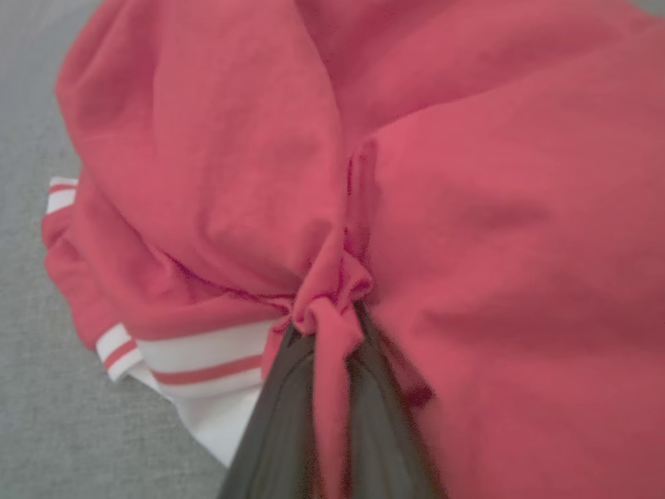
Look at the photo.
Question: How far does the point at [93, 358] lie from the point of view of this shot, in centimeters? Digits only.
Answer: 11.1

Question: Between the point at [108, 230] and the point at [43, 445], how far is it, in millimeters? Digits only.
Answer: 74

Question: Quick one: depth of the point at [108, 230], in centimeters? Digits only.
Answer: 10.4

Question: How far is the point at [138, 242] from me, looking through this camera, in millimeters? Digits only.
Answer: 105

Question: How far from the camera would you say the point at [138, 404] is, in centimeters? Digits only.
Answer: 10.3

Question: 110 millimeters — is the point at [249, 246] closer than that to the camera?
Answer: Yes

